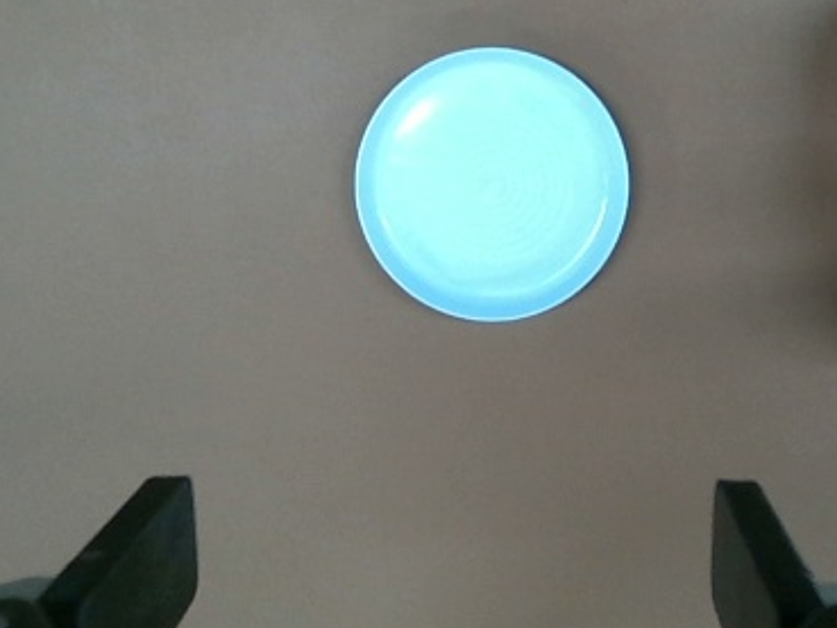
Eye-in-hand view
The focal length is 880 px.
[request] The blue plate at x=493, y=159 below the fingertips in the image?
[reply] no
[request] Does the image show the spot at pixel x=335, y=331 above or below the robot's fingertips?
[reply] above
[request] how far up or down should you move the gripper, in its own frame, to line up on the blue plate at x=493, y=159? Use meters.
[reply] up: 0.050
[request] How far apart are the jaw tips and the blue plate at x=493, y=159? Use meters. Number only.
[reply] 0.449
